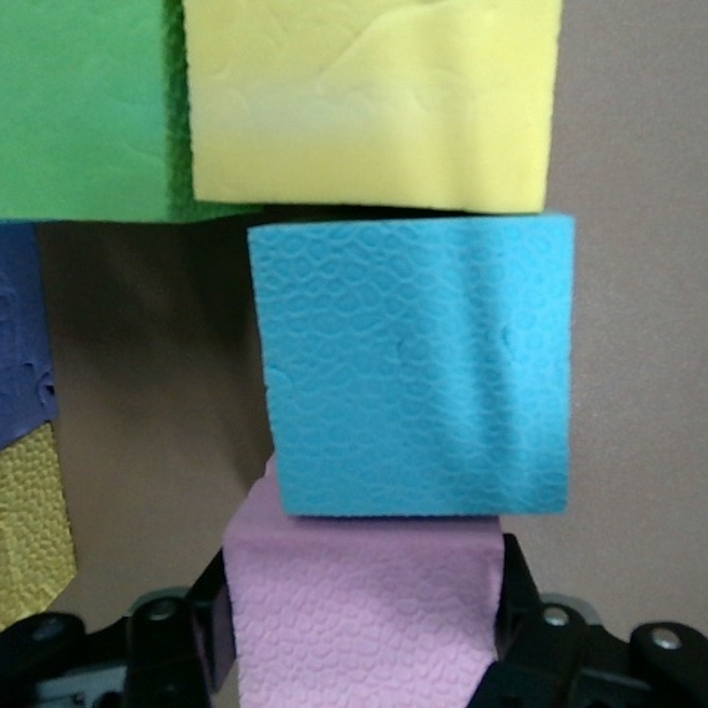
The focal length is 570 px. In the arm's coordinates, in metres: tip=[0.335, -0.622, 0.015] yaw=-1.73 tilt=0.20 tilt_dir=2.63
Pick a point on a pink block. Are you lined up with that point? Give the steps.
Pink block: at (362, 627)
Going straight down, the gripper lands at: (374, 576)
Gap right in the image ≈ 0.003 m
Gap up in the image ≈ 0.015 m, ignoring height (the point only appears below the landing spot because of the viewpoint)
Image right, in the arm's axes = (cos(yaw), sin(yaw)) = (cos(-1.73), sin(-1.73)) = (-0.159, -0.987)
Image up, in the arm's axes = (-sin(yaw), cos(yaw)) = (0.987, -0.159)
Move = gap right * image right + gap up * image up = 0.003 * (-0.159, -0.987) + 0.015 * (0.987, -0.159) = (0.014, -0.005) m
Goal = tip + move = (0.335, -0.622) + (0.014, -0.005) = (0.349, -0.627) m
Distance to move = sqrt(0.014^2 + (-0.005)^2) = 0.015 m
Lined up (within 0.02 m)? 0.015 < 0.02, so yes
